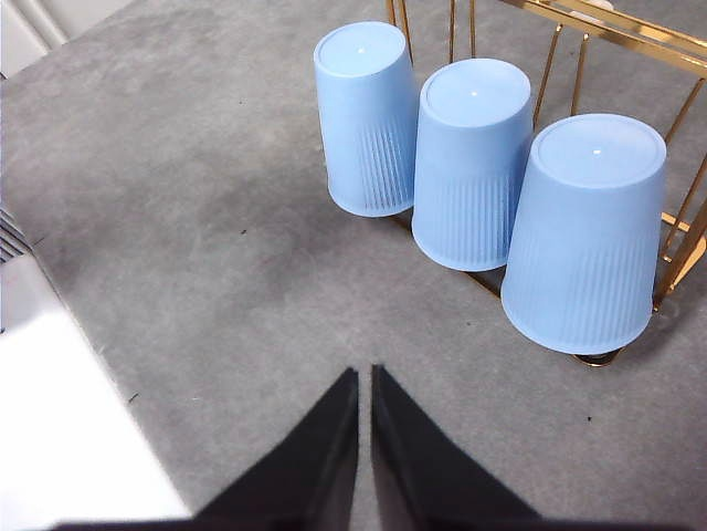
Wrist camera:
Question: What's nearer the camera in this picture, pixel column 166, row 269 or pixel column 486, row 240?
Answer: pixel column 486, row 240

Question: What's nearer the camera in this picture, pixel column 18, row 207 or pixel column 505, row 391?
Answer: pixel column 505, row 391

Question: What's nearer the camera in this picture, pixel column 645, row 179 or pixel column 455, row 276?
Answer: pixel column 645, row 179

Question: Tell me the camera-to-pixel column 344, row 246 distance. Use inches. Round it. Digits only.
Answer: 16

